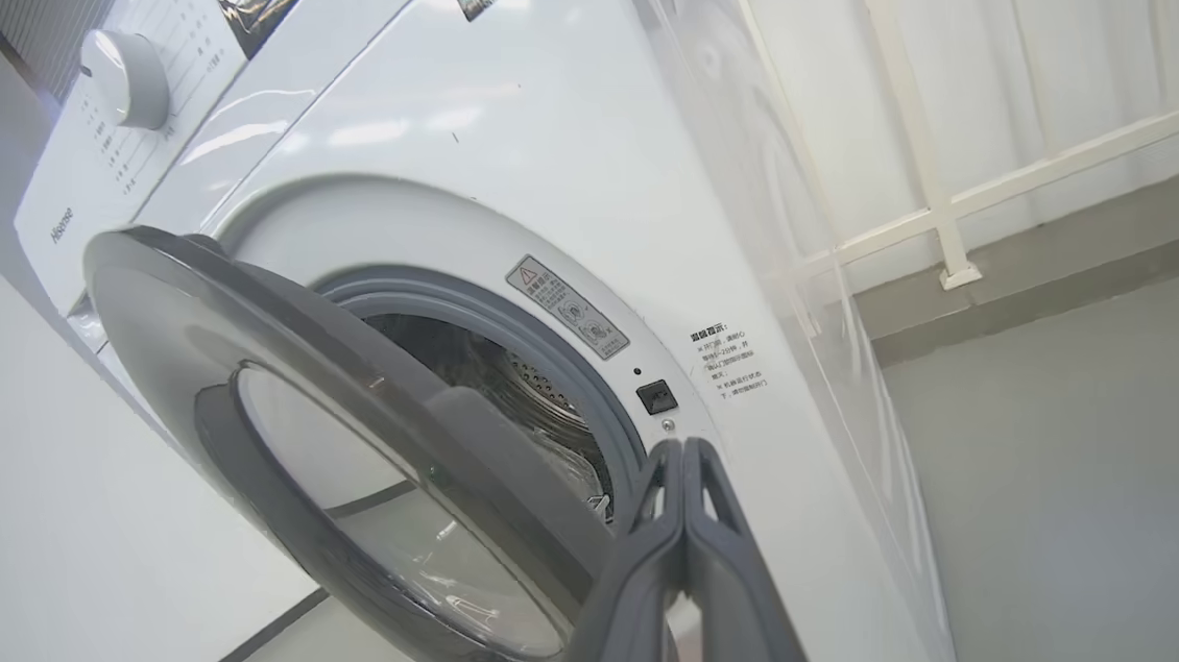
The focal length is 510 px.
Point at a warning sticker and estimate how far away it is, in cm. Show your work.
Position in the image: (530, 276)
Opposite edges: (516, 266), (620, 350)
Size in pixels = sqrt((620 - 516)^2 + (350 - 266)^2) = 134 px
Real size ≈ 8.0 cm
Depth = focal length * real size / size in pixels = 510 * 8.0 / 134 = 30.4 cm
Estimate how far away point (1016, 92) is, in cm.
84.1
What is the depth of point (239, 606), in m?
1.428
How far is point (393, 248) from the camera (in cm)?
31.9
